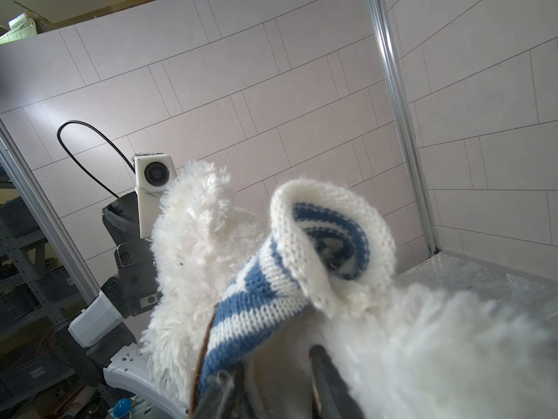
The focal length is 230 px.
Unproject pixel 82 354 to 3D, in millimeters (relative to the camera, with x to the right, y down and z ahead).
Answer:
(-346, 239, 389)

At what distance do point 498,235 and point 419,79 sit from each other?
0.448m

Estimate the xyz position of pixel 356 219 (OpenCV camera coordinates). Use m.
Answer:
(0.027, 0.004, 0.083)

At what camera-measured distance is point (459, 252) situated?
763 millimetres

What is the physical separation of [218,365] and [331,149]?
0.743 m

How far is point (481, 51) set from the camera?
0.540 m

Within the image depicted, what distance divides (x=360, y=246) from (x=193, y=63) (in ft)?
2.492

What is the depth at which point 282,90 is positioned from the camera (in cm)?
72.4

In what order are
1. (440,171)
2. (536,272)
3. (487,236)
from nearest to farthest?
(536,272) → (487,236) → (440,171)

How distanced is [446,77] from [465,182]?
0.859ft

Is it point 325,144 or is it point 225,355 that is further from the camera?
point 325,144

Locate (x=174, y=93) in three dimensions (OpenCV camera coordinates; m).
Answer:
(-0.292, -0.301, 0.669)

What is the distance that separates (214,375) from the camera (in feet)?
0.240

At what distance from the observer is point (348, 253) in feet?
0.284

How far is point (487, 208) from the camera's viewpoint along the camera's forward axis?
636 millimetres

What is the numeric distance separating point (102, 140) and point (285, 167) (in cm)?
50.8

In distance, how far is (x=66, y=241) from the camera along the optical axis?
0.611 metres

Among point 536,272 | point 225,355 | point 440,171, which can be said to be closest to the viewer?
point 225,355

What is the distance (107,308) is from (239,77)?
62.6cm

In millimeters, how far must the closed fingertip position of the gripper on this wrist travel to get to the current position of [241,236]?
62

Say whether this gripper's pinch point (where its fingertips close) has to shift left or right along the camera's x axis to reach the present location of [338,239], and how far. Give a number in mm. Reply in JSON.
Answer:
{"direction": "right", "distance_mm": 25}

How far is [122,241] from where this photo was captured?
29.3 centimetres

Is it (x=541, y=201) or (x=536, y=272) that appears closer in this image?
(x=541, y=201)

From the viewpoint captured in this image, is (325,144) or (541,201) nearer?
(541,201)

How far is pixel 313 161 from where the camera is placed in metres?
0.749

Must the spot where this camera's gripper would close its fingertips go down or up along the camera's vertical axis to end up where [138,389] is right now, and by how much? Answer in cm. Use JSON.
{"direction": "down", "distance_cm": 23.5}

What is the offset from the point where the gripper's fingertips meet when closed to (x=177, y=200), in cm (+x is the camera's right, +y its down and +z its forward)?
(-5.8, -6.1, 4.9)
